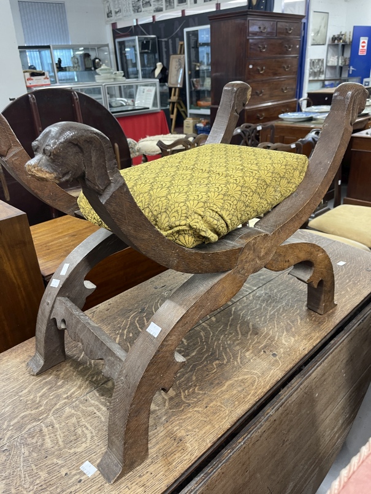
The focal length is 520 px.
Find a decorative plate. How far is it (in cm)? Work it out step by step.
Location: (296, 116)
Edge pixels: (278, 116), (312, 116)
Size in pixels = 312 - 278 = 34 px
Physical size ≈ 24.4 cm
Depth = focal length · physical size / size in pixels = 520 · 24.4 / 34 = 373.2 cm
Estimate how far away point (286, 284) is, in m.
1.882
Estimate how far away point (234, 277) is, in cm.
140.5
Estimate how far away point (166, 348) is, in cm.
132.6
